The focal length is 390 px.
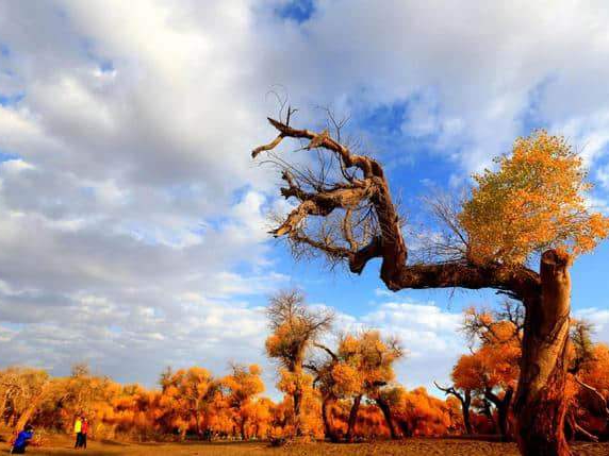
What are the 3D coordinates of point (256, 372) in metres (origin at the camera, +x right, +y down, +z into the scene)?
(-5.46, 16.40, 43.72)

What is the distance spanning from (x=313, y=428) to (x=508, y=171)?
2659 centimetres

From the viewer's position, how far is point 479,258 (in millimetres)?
8642

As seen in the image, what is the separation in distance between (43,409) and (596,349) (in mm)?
49419

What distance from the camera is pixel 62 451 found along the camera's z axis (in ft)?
80.8

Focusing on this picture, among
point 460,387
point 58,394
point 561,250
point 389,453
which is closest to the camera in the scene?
point 561,250

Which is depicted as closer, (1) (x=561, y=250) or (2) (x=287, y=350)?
(1) (x=561, y=250)

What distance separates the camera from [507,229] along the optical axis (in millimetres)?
8503

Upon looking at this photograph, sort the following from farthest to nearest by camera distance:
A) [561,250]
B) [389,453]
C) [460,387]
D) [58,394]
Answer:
[58,394] > [460,387] > [389,453] > [561,250]

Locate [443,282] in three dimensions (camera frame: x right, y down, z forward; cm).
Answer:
(318, 124, 877)

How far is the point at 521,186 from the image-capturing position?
8.96 meters

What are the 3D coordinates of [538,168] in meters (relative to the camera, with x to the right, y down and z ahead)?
(5.52, -1.41, 9.03)

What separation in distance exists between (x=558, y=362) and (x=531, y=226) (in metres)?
2.86

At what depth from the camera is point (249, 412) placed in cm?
4448

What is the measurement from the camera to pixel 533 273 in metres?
8.46

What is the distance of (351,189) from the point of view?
7743 mm

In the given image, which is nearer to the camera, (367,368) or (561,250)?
(561,250)

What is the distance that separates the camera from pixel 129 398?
5014cm

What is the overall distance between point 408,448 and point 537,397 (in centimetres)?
1848

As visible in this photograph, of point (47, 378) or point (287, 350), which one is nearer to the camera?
point (287, 350)

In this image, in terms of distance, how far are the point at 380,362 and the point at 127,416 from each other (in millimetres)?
33751

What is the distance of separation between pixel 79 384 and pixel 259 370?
18297 millimetres

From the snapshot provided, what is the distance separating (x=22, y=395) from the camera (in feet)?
117
